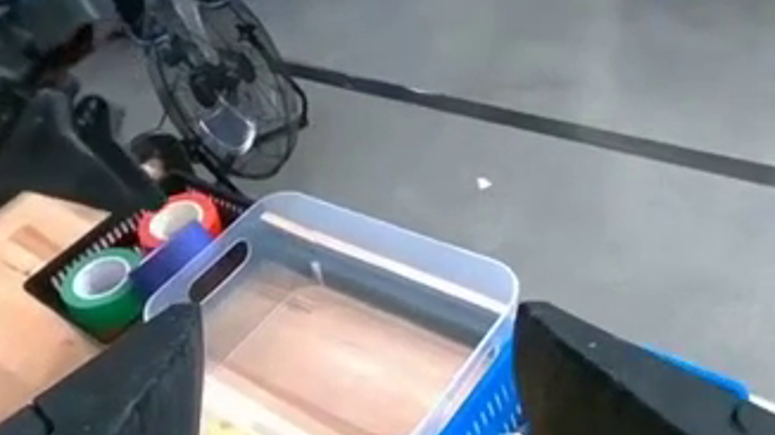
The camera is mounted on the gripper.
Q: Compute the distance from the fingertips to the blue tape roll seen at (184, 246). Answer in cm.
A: 44.9 cm.
